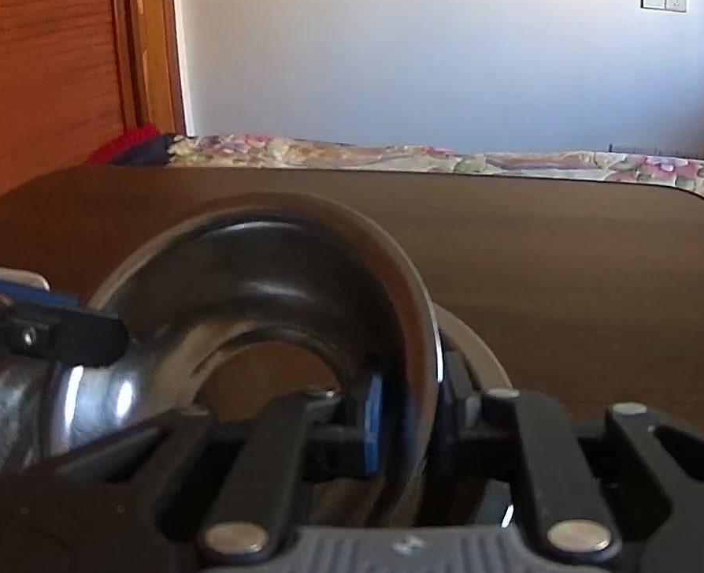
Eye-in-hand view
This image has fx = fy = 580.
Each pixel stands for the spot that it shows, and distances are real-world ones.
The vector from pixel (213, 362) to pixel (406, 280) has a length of 3.2in.
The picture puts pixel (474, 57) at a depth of 76.8in.
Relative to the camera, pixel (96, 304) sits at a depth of 6.9in.
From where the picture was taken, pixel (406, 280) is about 5.4in away.
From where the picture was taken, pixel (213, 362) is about 7.4in away.
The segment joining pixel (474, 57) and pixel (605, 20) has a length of 19.6in.
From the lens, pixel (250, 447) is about 3.4in away.
